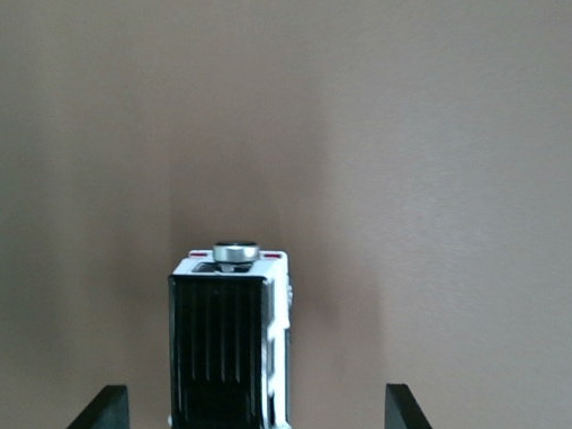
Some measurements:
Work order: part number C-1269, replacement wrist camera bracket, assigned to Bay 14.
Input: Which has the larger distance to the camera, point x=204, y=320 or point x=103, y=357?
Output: In terms of distance to the camera, between point x=204, y=320 and point x=103, y=357 the larger belongs to point x=103, y=357.
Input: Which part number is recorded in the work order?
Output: The part number recorded in the work order is C-1269.
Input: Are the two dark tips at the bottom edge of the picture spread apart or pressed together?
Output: Spread apart
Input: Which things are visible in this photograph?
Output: A white and black toy vehicle, two dark gripper tips and a plain brownish surface are visible.
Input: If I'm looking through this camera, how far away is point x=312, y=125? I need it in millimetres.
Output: Looking through the camera, point x=312, y=125 is about 221 millimeters away.
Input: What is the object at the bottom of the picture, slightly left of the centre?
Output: It appears to be a toy vehicle with a white body and a black ribbed top.
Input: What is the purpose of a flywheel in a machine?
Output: A flywheel stores rotational energy and helps to keep the speed of a machine steady.
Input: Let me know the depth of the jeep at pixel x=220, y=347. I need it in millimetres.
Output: From the lens, the jeep at pixel x=220, y=347 is about 176 millimeters away.
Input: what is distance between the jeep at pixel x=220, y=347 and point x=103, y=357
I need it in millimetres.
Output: Taking depth into account, the jeep at pixel x=220, y=347 and point x=103, y=357 are 101 millimeters apart.
